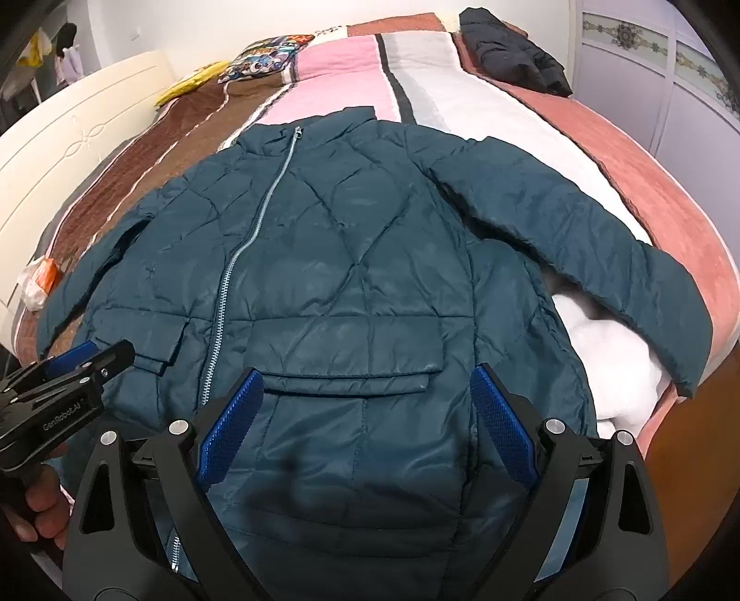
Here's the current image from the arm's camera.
1. Is pixel <379, 312> out past 400 millimetres from the camera?
A) Yes
B) No
B
2. Length of the straight line joining pixel <379, 312> and pixel <405, 388>?
A) 59 millimetres
B) 117 millimetres
C) 29 millimetres
A
3. What distance is pixel <533, 196> from the camera at?
A) 242 millimetres
B) 112 millimetres
A
4. In the actual world, pixel <183, 499> is how far from pixel <533, 196>?
A) 329 millimetres
B) 1347 millimetres
C) 666 millimetres
A
5. Check: pixel <484, 456> nearer than 57 millimetres to camera?
A) Yes
B) No
B
6. What distance is there between pixel <558, 264> and pixel <379, 399>?
A) 187 millimetres
B) 311 millimetres
A
